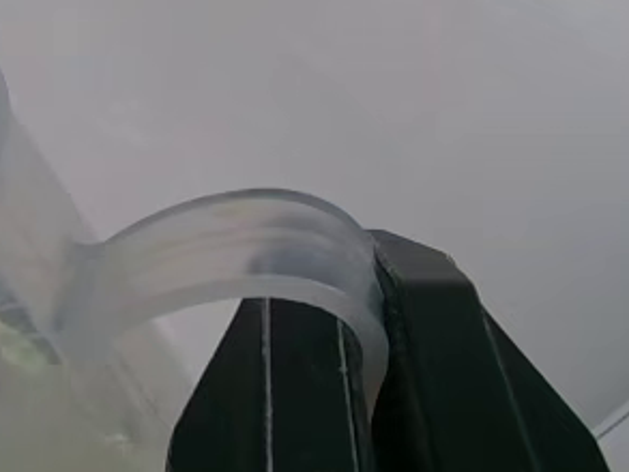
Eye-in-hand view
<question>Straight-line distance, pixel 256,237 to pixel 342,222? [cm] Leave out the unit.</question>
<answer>1.0</answer>
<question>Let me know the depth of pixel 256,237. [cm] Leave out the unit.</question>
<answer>8.3</answer>
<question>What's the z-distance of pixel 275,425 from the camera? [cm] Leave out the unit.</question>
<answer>6.6</answer>
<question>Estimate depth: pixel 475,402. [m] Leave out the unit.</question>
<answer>0.069</answer>
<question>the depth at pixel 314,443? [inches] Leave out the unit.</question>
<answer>2.6</answer>
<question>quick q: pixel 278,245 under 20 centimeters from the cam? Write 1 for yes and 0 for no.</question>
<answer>1</answer>
